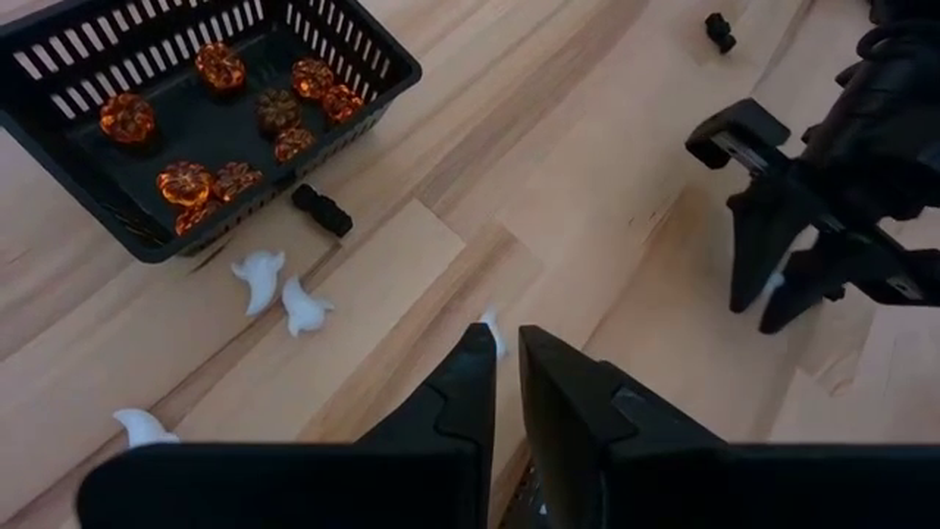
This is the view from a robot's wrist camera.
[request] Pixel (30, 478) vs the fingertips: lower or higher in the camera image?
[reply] Pixel (30, 478) is lower in the camera image.
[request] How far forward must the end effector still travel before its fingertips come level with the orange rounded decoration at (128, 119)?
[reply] Close to 5.8in.
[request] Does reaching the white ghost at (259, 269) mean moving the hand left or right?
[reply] left
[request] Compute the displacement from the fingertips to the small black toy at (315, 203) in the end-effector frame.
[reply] The move is 3.7in to the left, 0.1in up and 5.9in forward.
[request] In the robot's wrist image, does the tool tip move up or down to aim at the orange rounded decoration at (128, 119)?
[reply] Shift up.
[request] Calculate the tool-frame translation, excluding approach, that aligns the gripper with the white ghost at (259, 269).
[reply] The in-plane displacement from the gripper axis to the white ghost at (259, 269) amounts to 4.6in to the left and 1.0in down.
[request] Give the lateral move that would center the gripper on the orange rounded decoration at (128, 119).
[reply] 7.1in to the left, roughly.
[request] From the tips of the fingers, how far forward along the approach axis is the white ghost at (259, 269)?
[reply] 4.8in ahead.
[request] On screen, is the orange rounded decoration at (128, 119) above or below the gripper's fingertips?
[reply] The orange rounded decoration at (128, 119) appears above the gripper's fingertips in the 2D image.
